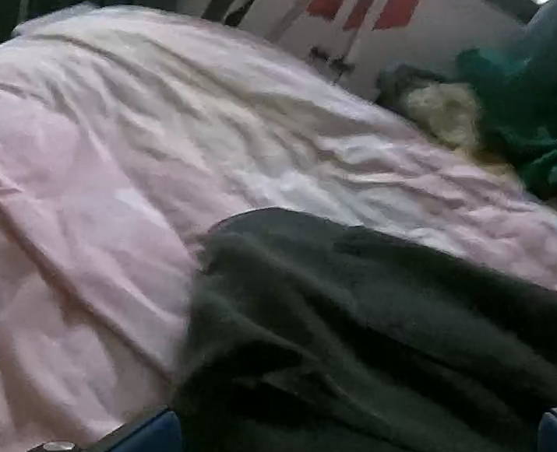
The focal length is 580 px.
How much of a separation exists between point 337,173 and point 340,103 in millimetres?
145

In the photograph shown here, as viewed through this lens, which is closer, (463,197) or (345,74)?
(463,197)

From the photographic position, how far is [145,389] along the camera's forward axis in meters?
0.27

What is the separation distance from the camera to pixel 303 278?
29.8 centimetres

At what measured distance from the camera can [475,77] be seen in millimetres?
1597

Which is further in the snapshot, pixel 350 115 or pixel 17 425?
pixel 350 115

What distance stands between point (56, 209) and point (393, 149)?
0.45m

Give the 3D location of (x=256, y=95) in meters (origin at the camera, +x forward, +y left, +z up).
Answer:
(0.623, 0.026, 0.142)

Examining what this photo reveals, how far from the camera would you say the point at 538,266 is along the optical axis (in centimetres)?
65.9

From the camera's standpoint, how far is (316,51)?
1.41 metres

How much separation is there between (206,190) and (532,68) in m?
1.54

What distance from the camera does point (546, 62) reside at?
5.393ft

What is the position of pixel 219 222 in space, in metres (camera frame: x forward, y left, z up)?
(0.410, 0.042, 0.002)

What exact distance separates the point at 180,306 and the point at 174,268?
3.5 centimetres

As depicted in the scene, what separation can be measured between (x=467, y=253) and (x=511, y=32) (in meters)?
1.42

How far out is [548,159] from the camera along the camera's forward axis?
1.46 m

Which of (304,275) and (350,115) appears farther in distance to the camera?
(350,115)

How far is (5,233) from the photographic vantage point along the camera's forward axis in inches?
11.92

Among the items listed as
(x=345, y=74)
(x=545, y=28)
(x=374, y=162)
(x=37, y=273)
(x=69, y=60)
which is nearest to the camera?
(x=37, y=273)

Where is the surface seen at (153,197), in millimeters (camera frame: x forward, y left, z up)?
(420, 92, 21)

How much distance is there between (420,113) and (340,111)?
0.92m

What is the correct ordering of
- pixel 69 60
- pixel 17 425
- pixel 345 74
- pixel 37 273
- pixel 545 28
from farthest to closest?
pixel 545 28 → pixel 345 74 → pixel 69 60 → pixel 37 273 → pixel 17 425

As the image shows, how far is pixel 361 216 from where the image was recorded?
0.56 meters
